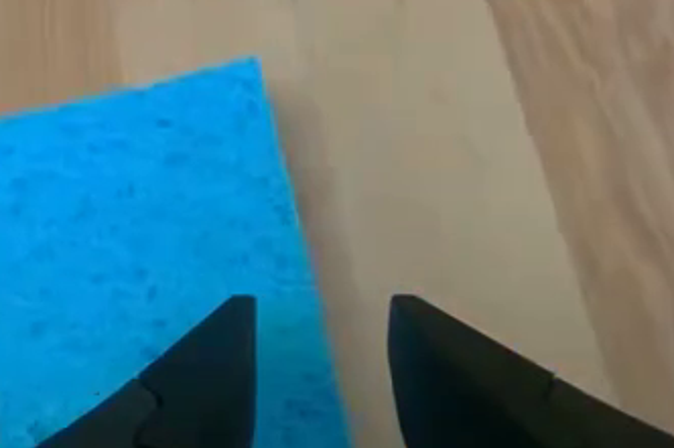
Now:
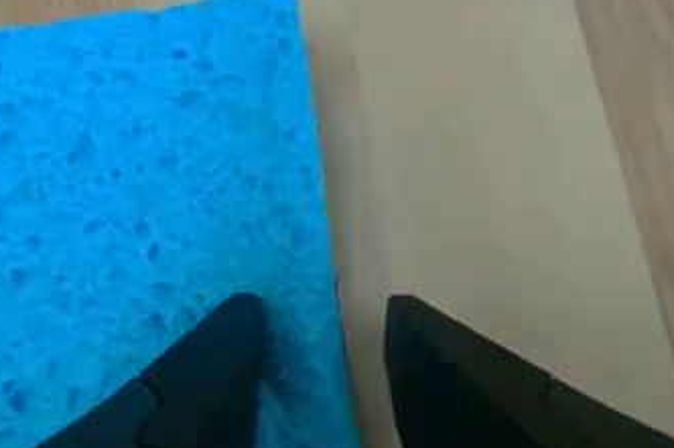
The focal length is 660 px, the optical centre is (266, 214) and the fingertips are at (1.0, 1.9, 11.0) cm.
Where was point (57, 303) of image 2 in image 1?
[70, 346]
